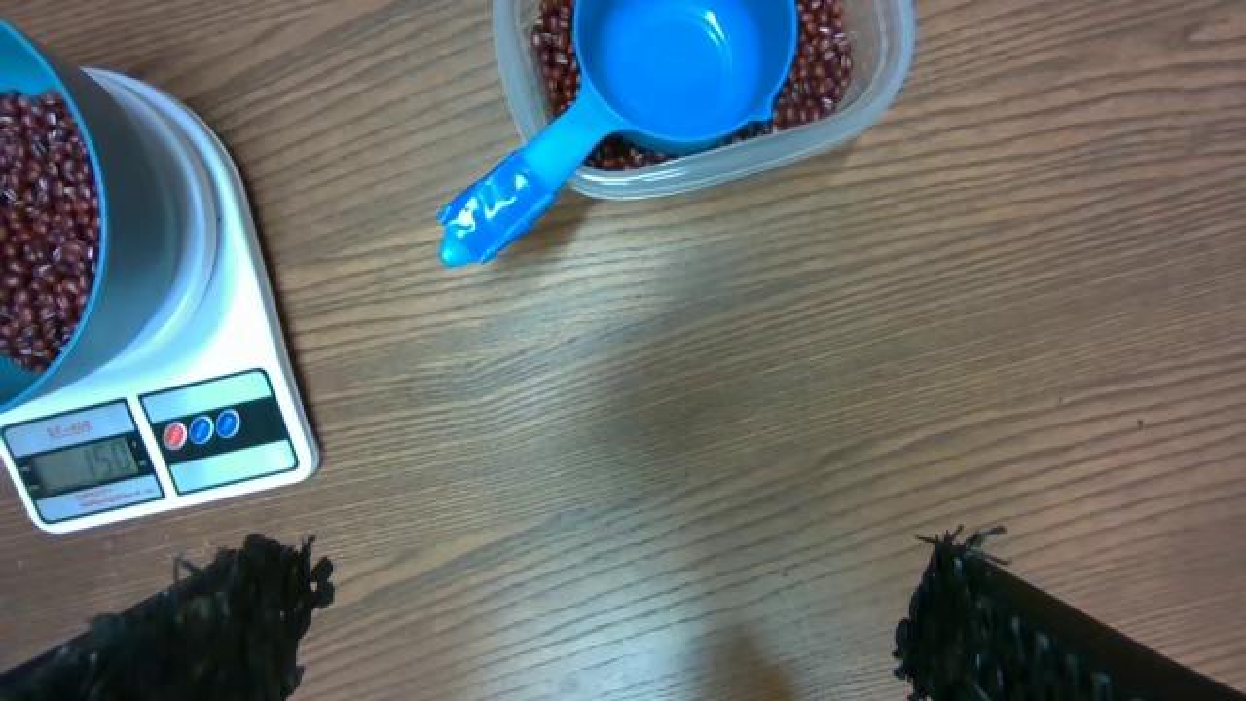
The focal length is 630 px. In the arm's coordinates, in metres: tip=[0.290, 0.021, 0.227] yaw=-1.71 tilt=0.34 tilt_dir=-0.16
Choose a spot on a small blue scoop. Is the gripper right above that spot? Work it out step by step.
Small blue scoop: at (672, 69)
Spot straight below the gripper: (617, 377)
Gap right in the picture ≈ 0.023 m
Gap up in the picture ≈ 0.139 m
Picture right, in the arm's axes = (cos(yaw), sin(yaw)) = (cos(-1.71), sin(-1.71)) = (-0.139, -0.990)
Picture up, in the arm's axes = (-sin(yaw), cos(yaw)) = (0.990, -0.139)
Move = gap right × picture right + gap up × picture up = 0.023 × (-0.139, -0.990) + 0.139 × (0.990, -0.139) = (0.134, -0.042) m
Target = tip + move = (0.290, 0.021) + (0.134, -0.042) = (0.424, -0.021) m
Distance to move = √(0.134² + (-0.042)²) = 0.140 m
Lined up (within 0.02 m)? 0.140 ≥ 0.02, so no
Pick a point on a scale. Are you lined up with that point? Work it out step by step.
Scale: at (178, 392)
Spot straight below the gripper: (617, 377)
Gap right in the picture ≈ -0.219 m
Gap up in the picture ≈ -0.005 m
Picture right, in the arm's axes = (cos(yaw), sin(yaw)) = (cos(-1.71), sin(-1.71)) = (-0.139, -0.990)
Picture up, in the arm's axes = (-sin(yaw), cos(yaw)) = (0.990, -0.139)
Move = gap right × picture right + gap up × picture up = -0.219 × (-0.139, -0.990) + (-0.005) × (0.990, -0.139) = (0.025, 0.218) m
Target = tip + move = (0.290, 0.021) + (0.025, 0.218) = (0.315, 0.239) m
Distance to move = √(0.025² + 0.218²) = 0.219 m
Lined up (within 0.02 m)? 0.219 ≥ 0.02, so no
